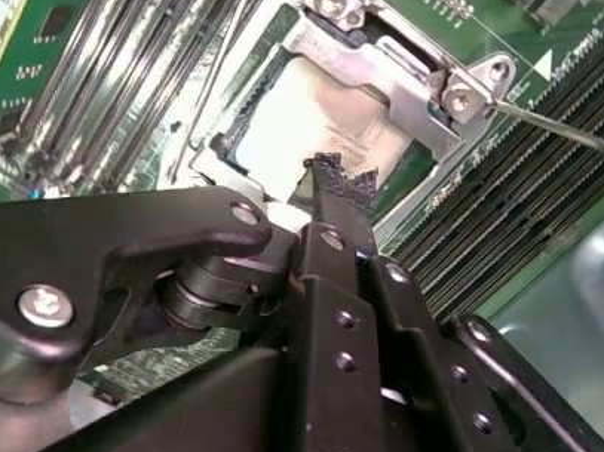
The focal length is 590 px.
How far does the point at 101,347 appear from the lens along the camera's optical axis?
0.092m

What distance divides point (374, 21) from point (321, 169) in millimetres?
45

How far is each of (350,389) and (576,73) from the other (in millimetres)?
132

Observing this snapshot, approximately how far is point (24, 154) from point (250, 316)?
0.361ft

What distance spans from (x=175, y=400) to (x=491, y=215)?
14.5cm

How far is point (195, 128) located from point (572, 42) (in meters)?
0.111

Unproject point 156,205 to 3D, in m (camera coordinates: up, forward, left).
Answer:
(0.004, 0.102, 0.025)

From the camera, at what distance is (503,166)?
0.601ft

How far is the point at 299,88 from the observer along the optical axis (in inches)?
6.59

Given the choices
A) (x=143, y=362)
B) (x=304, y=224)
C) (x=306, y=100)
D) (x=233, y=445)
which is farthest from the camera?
(x=143, y=362)

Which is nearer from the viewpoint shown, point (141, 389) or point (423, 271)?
point (423, 271)

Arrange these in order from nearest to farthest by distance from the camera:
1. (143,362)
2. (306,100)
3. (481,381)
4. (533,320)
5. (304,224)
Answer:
(481,381) < (304,224) < (306,100) < (533,320) < (143,362)

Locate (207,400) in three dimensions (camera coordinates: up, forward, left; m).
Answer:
(-0.022, 0.073, 0.012)

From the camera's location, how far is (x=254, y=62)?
169mm

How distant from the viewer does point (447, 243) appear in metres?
0.199

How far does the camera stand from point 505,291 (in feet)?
0.684

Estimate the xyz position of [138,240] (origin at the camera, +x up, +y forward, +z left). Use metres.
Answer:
(-0.002, 0.091, 0.025)

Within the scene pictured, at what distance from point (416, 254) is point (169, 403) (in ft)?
0.467

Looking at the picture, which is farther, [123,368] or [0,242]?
[123,368]

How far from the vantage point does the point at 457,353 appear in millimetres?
100

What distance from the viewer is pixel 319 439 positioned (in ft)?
0.217

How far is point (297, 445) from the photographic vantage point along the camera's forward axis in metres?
0.064

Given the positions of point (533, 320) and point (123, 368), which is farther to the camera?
point (123, 368)
